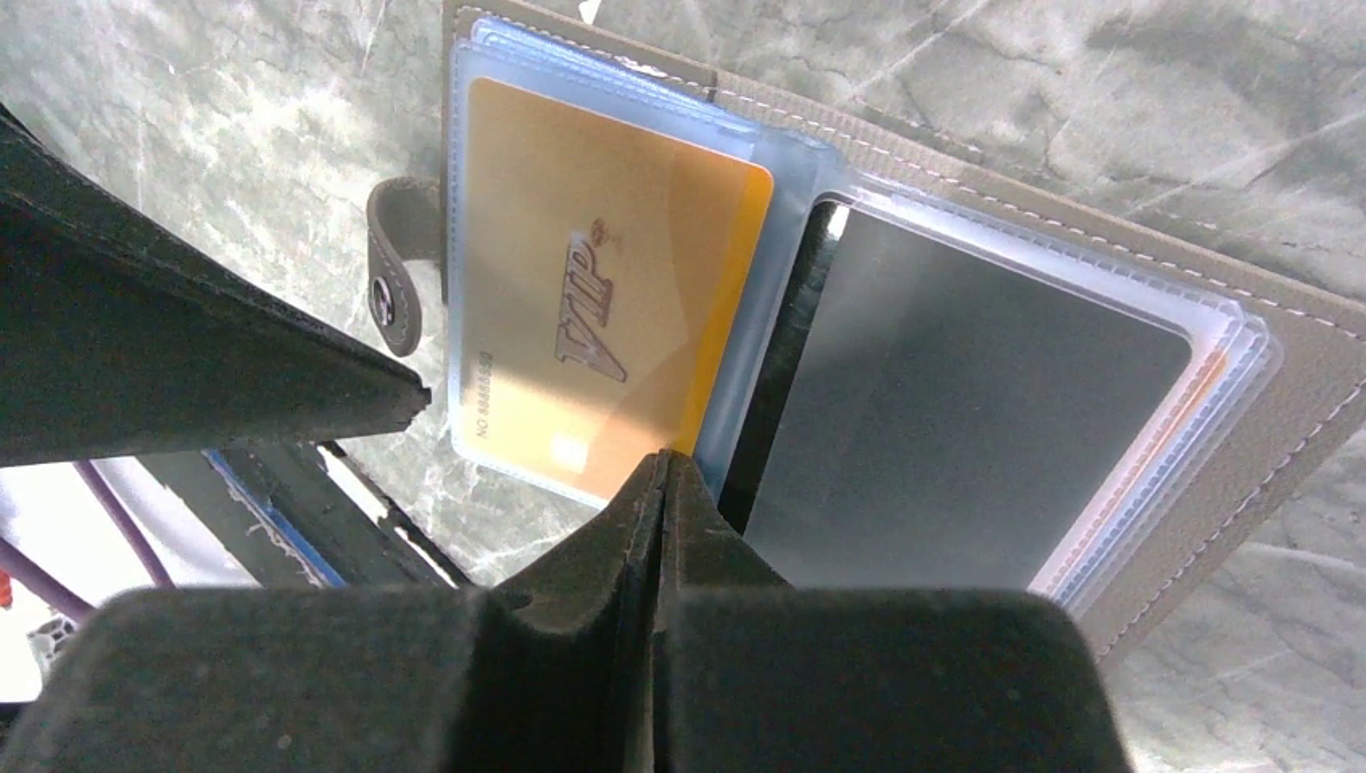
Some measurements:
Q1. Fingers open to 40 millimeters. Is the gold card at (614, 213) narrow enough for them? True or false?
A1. false

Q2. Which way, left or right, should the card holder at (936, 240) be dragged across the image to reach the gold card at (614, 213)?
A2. left

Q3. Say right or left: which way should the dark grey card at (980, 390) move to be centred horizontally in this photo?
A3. left

